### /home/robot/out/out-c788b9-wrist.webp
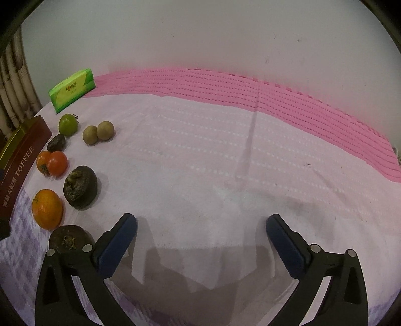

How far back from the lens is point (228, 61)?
268 mm

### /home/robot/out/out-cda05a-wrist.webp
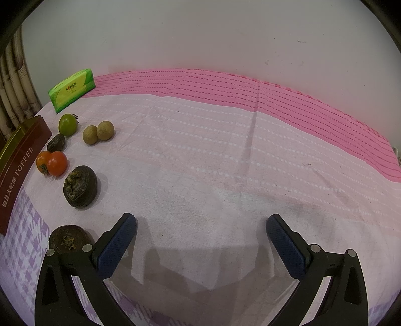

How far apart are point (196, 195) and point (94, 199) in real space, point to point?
97 mm

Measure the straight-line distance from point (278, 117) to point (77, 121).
331 mm

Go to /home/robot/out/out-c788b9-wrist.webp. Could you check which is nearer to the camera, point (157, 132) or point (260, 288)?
Point (260, 288)

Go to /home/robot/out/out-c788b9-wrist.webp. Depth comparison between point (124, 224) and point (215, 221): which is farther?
Point (215, 221)

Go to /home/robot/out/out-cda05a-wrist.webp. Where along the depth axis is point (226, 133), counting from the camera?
168 mm

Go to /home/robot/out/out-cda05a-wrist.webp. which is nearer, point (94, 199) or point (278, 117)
Point (94, 199)

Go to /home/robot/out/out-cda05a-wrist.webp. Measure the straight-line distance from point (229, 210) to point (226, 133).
89 mm

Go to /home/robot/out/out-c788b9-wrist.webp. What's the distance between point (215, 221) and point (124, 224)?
66 mm

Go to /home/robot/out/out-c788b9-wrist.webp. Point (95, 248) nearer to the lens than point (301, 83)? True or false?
True

